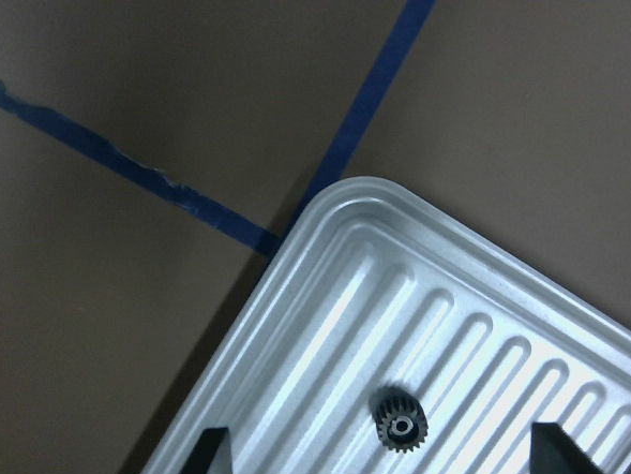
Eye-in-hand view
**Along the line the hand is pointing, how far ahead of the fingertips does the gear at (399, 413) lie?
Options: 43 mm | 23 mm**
43 mm

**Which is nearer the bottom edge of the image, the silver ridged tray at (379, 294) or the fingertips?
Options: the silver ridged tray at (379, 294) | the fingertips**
the fingertips

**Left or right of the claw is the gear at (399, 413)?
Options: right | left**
right

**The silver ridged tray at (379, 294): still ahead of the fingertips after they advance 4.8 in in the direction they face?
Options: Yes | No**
No

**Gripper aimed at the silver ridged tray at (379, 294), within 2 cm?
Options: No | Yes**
No

